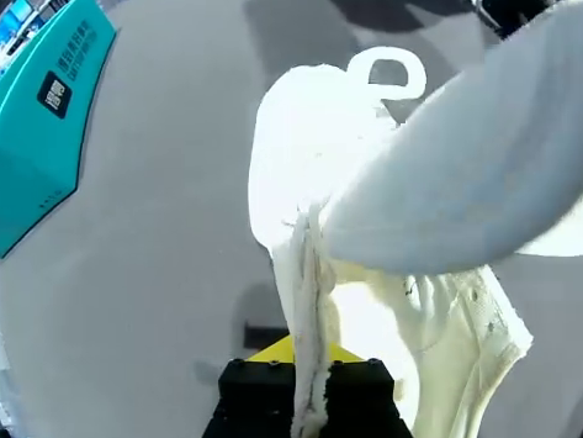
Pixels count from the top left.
Relative to the camera, the point at 245,27 is deeper than the point at 218,349 by nine centimetres.
From the look of it, the point at 430,338 is fourteen centimetres from the camera.
The distance from the camera to the point at 245,227 is nineteen centimetres.
The z-distance from the camera to the point at 261,336 is seventeen centimetres.
The range from the camera to the point at 208,244 is nineteen centimetres.
The distance from the camera to the point at 207,364 comes out to seventeen centimetres.
The direct distance between the point at 430,338 and the point at 207,364 works out to sixteen centimetres.
